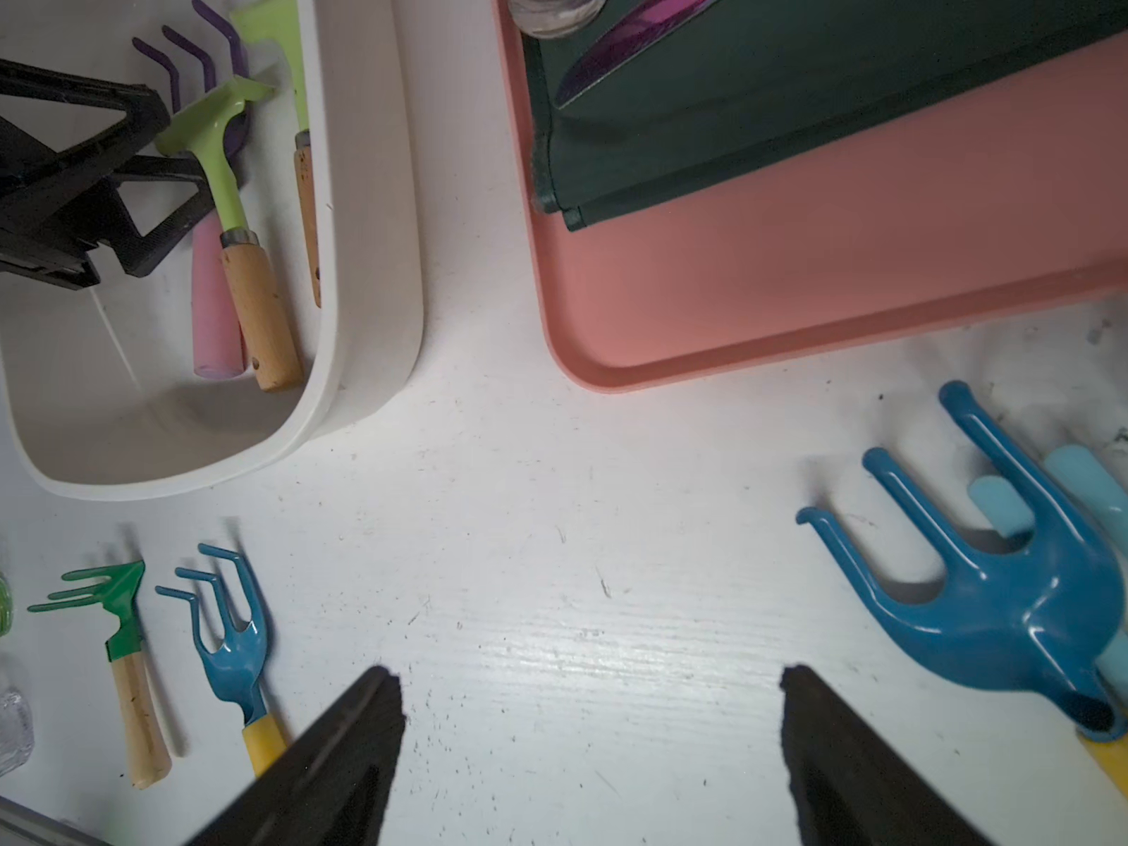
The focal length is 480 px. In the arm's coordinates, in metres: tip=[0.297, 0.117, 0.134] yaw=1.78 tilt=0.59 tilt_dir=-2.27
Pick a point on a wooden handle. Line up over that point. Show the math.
Wooden handle: pixel (146, 753)
Going straight down, the gripper lands at: (692, 538)
Offset right in the picture ≈ -0.386 m
Offset up in the picture ≈ -0.183 m
Picture right, in the arm's axes = (cos(yaw), sin(yaw)) = (cos(1.78), sin(1.78)) = (-0.208, 0.978)
Picture up, in the arm's axes = (-sin(yaw), cos(yaw)) = (-0.978, -0.208)
Move = offset right × picture right + offset up × picture up = -0.386 × (-0.208, 0.978) + (-0.183) × (-0.978, -0.208) = (0.259, -0.339) m
Goal = tip + move = (0.297, 0.117) + (0.259, -0.339) = (0.556, -0.222) m
Distance to move = √(0.259² + (-0.339)²) = 0.427 m
Lined up before moving (within 0.02 m)? 0.427 ≥ 0.02, so no
